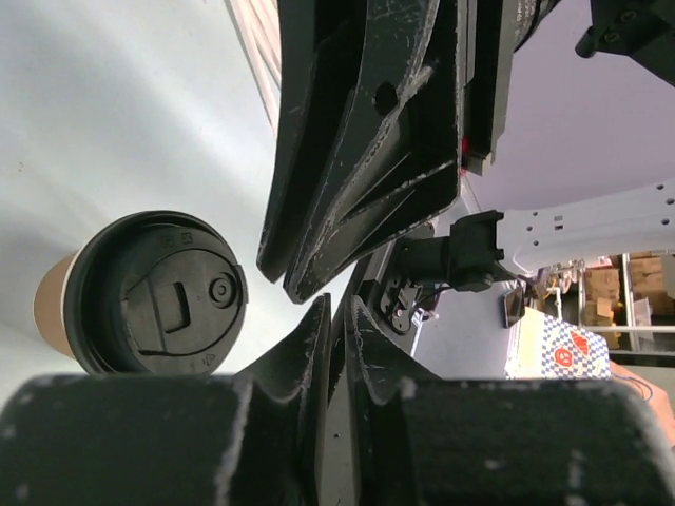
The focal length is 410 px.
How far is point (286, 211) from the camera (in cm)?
15.3
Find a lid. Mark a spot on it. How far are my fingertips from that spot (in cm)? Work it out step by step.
Where the fingertips would meet: pixel (336, 305), depth ≈ 14.9 cm
Lid: pixel (155, 300), depth ≈ 18.1 cm
Ahead = object depth - fingertip depth = 18.1 - 14.9 = 3.2 cm
Right of the fingertips ≈ -8.0 cm
Down from the fingertips ≈ 0.2 cm
Distance = sqrt(ahead^2 + right^2 + down^2) = sqrt(3.2^2 + (-8.0)^2 + 0.2^2) = 8.6 cm
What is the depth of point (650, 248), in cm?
37.7
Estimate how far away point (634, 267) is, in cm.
389.5
